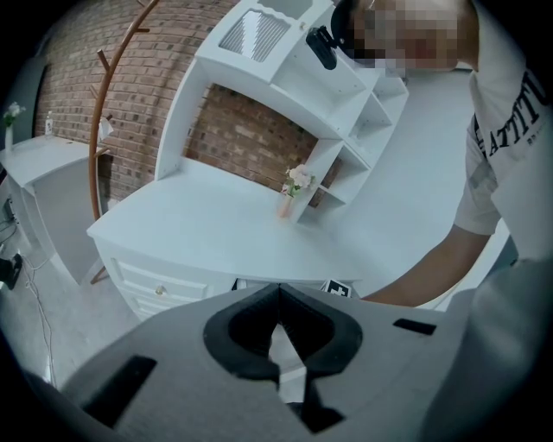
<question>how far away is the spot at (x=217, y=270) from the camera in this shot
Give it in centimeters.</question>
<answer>Somewhere near 27.0 cm.</answer>
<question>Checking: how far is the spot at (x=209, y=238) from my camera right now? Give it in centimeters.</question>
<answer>I'd estimate 34.0 cm.</answer>
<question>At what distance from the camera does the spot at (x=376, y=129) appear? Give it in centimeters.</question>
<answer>Approximately 59.9 cm.</answer>
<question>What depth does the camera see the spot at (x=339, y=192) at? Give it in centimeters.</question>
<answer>80.9 cm.</answer>
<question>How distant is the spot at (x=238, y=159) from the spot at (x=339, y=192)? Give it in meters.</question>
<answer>Close to 0.674 m.</answer>
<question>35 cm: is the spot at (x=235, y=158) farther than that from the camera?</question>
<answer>yes</answer>
